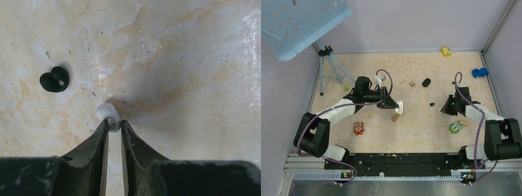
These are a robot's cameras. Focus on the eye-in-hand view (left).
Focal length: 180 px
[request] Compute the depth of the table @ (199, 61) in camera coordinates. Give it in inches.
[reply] about 4.6 in
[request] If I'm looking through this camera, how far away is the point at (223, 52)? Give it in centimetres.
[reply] about 11.1 cm
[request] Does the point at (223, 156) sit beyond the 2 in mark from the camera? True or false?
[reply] true
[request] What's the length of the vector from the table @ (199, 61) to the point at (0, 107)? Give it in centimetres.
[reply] about 23.6 cm
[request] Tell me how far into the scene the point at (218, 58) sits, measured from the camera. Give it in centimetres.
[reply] about 11.3 cm
